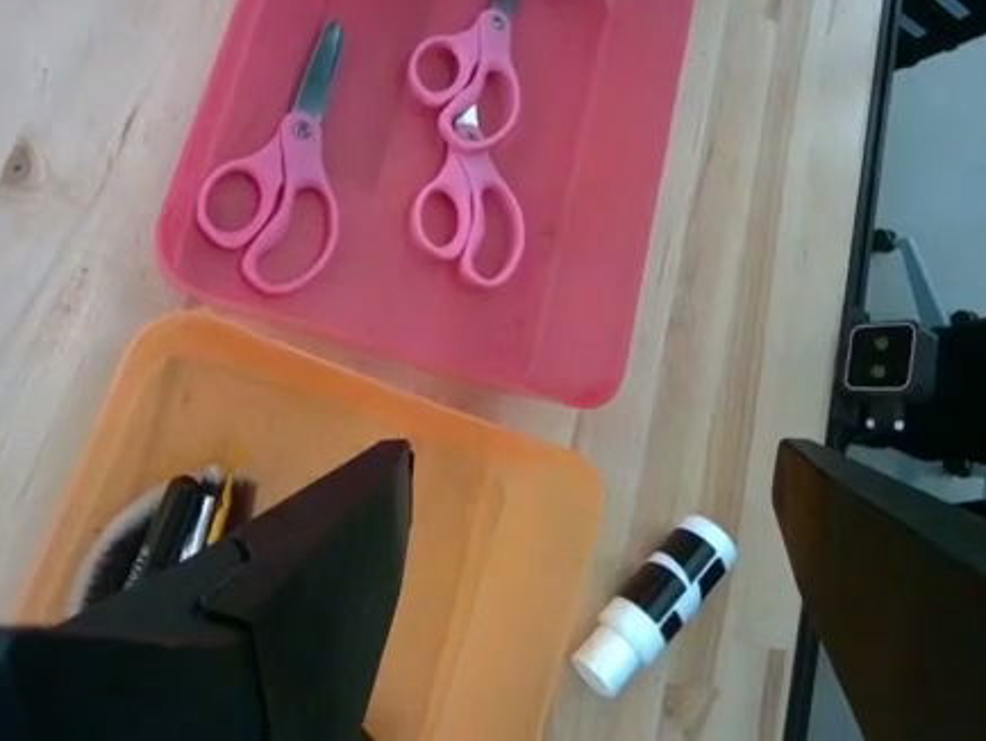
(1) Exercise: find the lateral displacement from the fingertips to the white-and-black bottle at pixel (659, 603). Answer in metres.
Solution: Maybe 0.052 metres to the right.
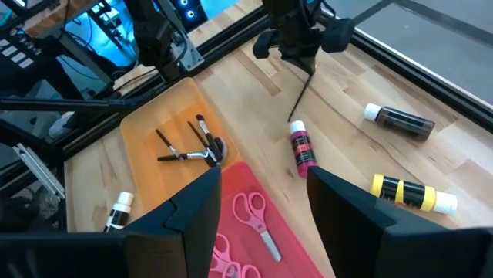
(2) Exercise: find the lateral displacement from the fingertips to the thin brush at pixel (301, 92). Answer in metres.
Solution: Maybe 0.104 metres to the right.
